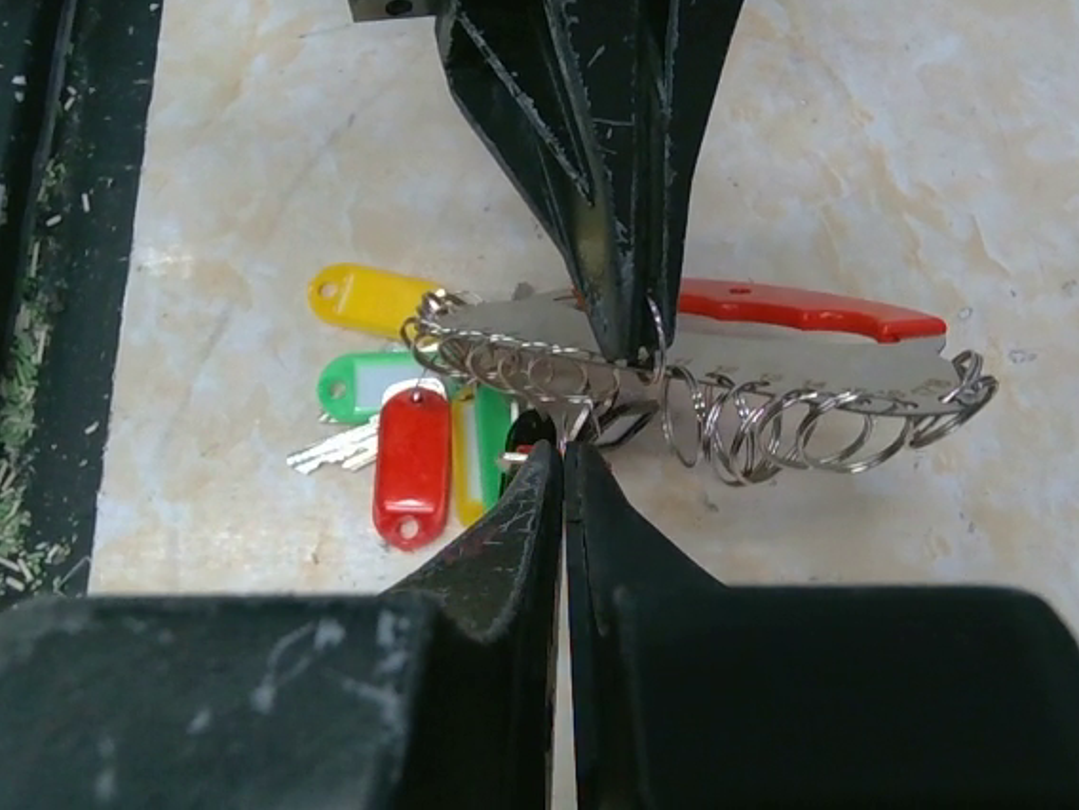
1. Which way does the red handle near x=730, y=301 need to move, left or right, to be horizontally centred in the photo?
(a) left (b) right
(a)
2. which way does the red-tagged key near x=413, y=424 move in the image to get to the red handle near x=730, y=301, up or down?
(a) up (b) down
(a)
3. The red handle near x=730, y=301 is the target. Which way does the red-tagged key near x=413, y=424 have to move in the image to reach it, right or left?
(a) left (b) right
(b)
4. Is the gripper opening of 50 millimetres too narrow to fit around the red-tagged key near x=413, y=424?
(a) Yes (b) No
(b)
